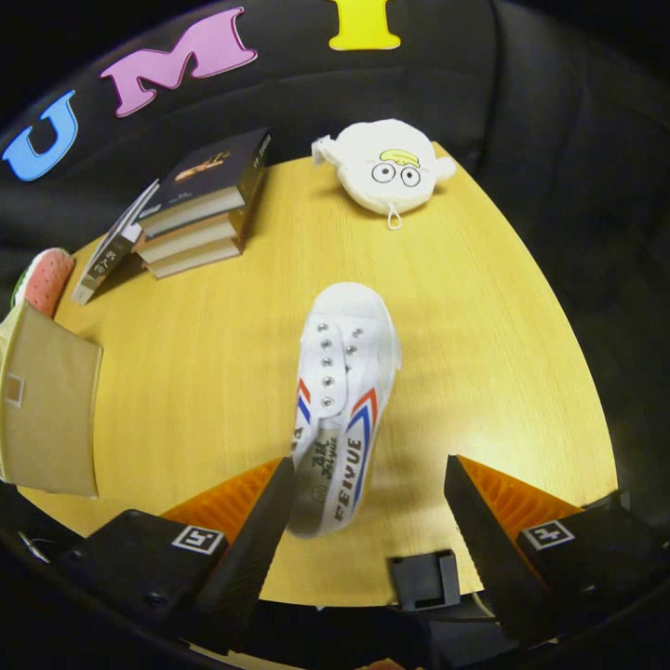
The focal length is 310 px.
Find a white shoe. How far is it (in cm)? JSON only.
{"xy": [349, 355], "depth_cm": 25.5}
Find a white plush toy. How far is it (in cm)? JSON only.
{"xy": [382, 152], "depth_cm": 31.4}
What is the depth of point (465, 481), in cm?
11.8
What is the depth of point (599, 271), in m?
0.638
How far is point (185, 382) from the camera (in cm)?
31.2
